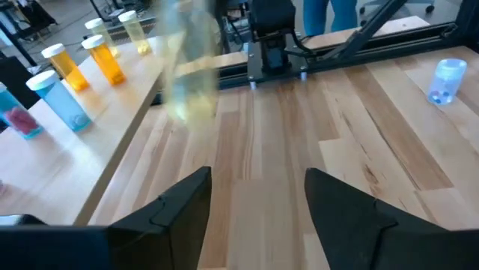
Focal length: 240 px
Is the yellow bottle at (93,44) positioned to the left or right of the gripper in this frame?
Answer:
left
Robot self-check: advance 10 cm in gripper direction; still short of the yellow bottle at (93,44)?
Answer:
Yes.
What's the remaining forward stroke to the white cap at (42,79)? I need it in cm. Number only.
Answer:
13.8
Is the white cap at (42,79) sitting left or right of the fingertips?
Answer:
left
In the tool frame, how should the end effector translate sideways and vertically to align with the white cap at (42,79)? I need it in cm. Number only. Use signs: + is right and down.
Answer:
-20.2, -2.8
